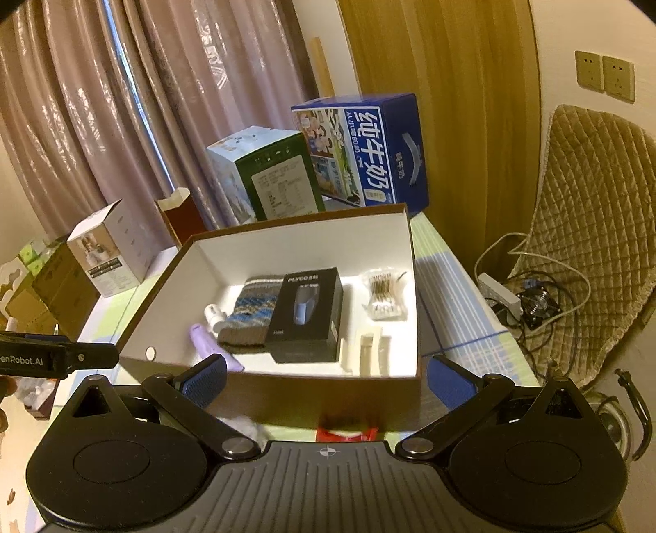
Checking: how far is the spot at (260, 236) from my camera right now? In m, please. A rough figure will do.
Approximately 0.44 m.
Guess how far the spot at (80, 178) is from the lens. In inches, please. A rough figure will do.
Depth: 44 in.
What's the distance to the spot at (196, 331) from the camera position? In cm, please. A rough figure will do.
Depth: 42 cm.
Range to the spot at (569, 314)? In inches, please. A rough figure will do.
24 in.
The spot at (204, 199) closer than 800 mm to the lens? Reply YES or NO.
NO
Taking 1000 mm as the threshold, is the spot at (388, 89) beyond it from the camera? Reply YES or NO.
NO
